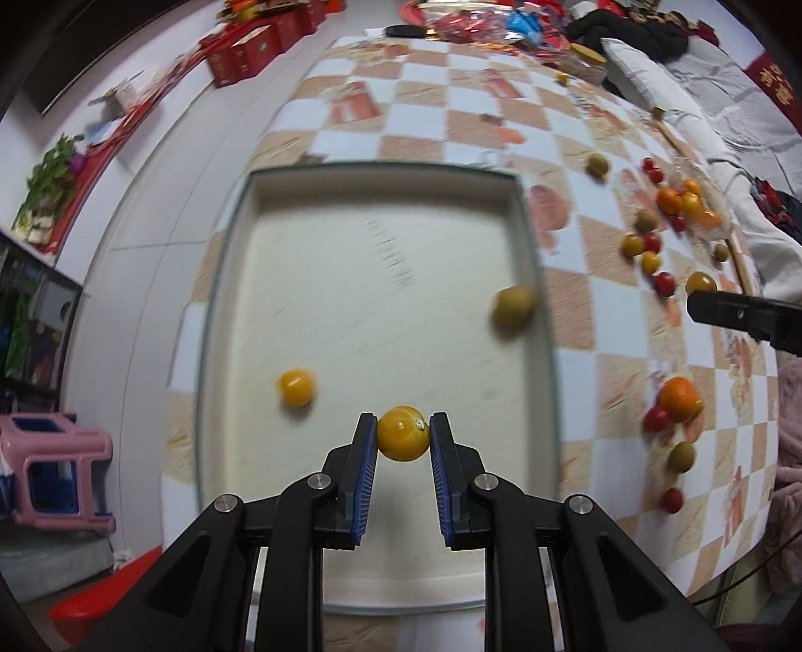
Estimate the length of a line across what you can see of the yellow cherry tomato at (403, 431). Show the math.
Actual size ~ 2.0 cm
Edge pixels: (403, 405), (403, 461)
Size in pixels = 461 - 405 = 56 px
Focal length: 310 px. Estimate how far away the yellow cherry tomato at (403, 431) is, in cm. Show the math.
Distance from the camera = focal length * actual size / size in pixels = 310 * 2.0 / 56 = 11.1 cm
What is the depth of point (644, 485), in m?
0.17
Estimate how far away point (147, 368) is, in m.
0.73
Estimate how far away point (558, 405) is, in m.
0.16
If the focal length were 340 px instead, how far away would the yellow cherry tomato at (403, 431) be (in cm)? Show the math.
Distance from the camera = focal length * actual size / size in pixels = 340 * 2.0 / 56 = 12.1 cm
